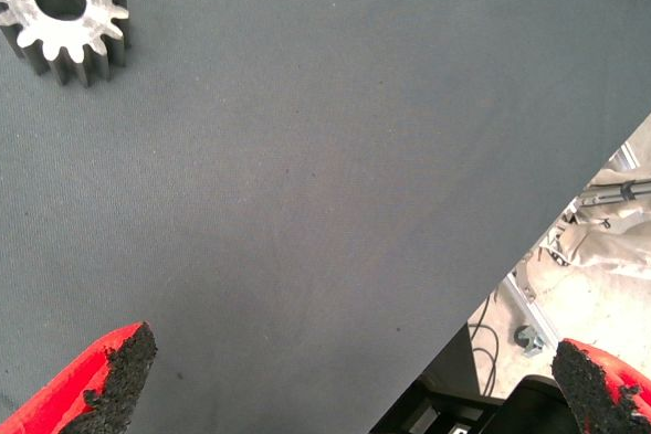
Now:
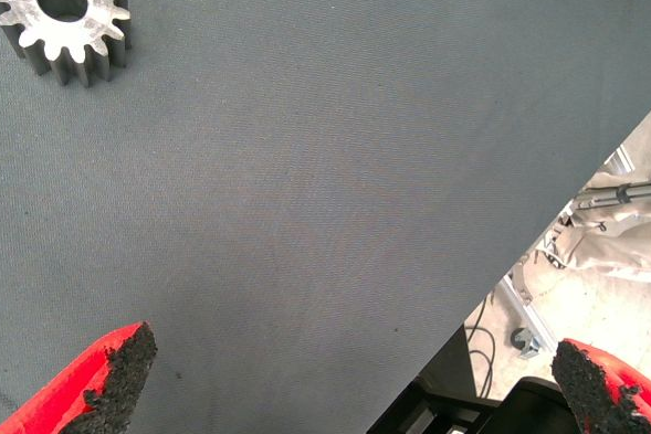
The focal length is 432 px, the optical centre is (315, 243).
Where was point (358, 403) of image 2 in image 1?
[360, 403]
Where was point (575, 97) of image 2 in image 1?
[579, 94]
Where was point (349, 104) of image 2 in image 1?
[351, 102]
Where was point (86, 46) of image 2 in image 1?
[85, 46]
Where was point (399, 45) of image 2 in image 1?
[401, 43]
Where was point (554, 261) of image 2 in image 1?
[558, 258]
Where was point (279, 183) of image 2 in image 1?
[279, 183]
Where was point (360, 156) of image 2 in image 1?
[362, 154]
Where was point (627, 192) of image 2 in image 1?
[631, 189]
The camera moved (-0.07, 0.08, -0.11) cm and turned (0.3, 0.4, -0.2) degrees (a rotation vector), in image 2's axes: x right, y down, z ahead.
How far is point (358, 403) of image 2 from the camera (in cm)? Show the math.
Match in image 1: (360, 403)
Lens distortion: small
With the camera's turn undone = (360, 403) rotated by (-0.3, -0.4, 0.2) degrees = (356, 406)
Parallax in y = 406 - 403 = 3 px, too small to triangulate
Depth: about 21.1 cm
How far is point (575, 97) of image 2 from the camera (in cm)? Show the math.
Match in image 1: (579, 94)
Lens distortion: small
With the camera's turn undone = (579, 94) rotated by (-0.3, -0.4, 0.2) degrees = (575, 98)
Parallax in y = 98 - 97 = 1 px, too small to triangulate
Depth: about 27.3 cm
